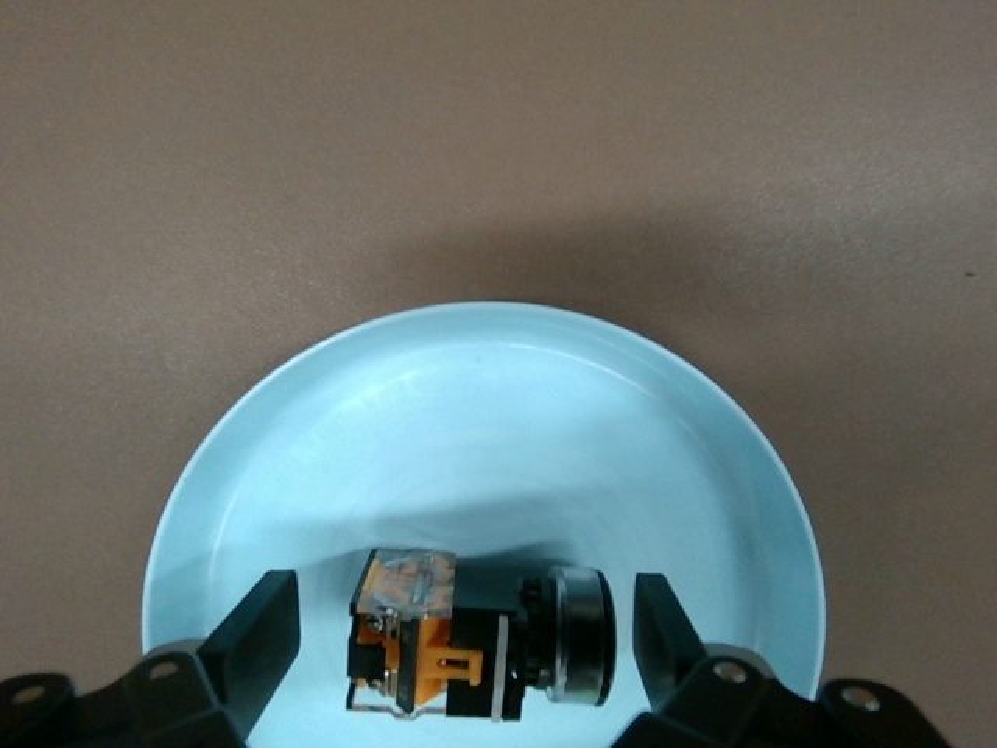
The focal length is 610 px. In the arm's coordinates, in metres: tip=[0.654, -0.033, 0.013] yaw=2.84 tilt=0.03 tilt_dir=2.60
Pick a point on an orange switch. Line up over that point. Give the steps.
Orange switch: at (468, 639)
Going straight down, the gripper lands at: (465, 608)
Error right in the image ≈ 0.000 m
Error up in the image ≈ -0.001 m
Image right, in the arm's axes = (cos(yaw), sin(yaw)) = (cos(2.84), sin(2.84)) = (-0.955, 0.297)
Image up, in the arm's axes = (-sin(yaw), cos(yaw)) = (-0.297, -0.955)
Move = error right × image right + error up × image up = 0.000 × (-0.955, 0.297) + (-0.001) × (-0.297, -0.955) = (0.000, 0.001) m
Goal = tip + move = (0.654, -0.033) + (0.000, 0.001) = (0.654, -0.032) m
Distance to move = √(0.000² + 0.001²) = 0.001 m
Lined up before moving (within 0.02 m)? 0.001 < 0.02, so yes
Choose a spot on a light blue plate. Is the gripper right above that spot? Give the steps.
Light blue plate: at (468, 390)
Going straight down, the gripper lands at: (465, 608)
Error right in the image ≈ 0.002 m
Error up in the image ≈ 0.059 m
Image right, in the arm's axes = (cos(yaw), sin(yaw)) = (cos(2.84), sin(2.84)) = (-0.955, 0.297)
Image up, in the arm's axes = (-sin(yaw), cos(yaw)) = (-0.297, -0.955)
Move = error right × image right + error up × image up = 0.002 × (-0.955, 0.297) + 0.059 × (-0.297, -0.955) = (-0.019, -0.056) m
Goal = tip + move = (0.654, -0.033) + (-0.019, -0.056) = (0.635, -0.089) m
Distance to move = √((-0.019)² + (-0.056)²) = 0.059 m
Lined up (within 0.02 m)? 0.059 ≥ 0.02, so no
